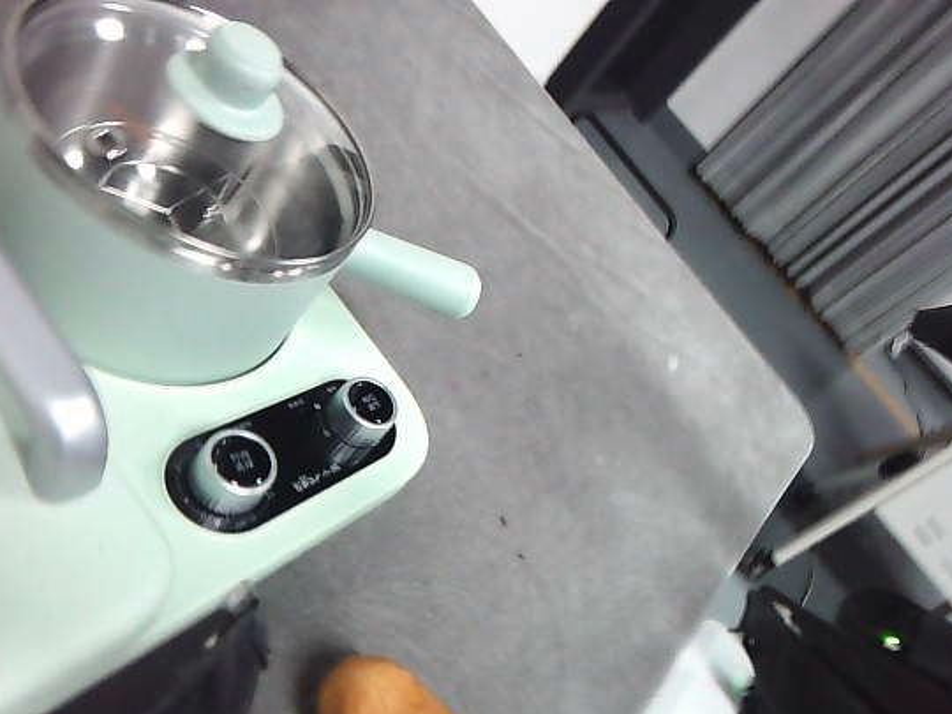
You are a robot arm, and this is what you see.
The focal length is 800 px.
Query: If the gripper moves 45 centimeters in the direction it points, is it still short of the lid, or not?
Result: no
Query: Distance from the jaw tips to the pot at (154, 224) along the approach axis? A rough figure will do. Reply in plain English.
Result: 20 centimeters.
Query: left/right distance from the fingertips to the pot
A rough figure will do. Reply in plain English.
Result: About 13 centimeters left.
Query: hmm, the lid... left of my hand or right? Reply in plain English.
Result: That's left.
Query: vertical offset, wrist-cam image, gripper line to the lid
A rough figure will do. Reply in plain English.
Result: 7 centimeters up in the tool frame.
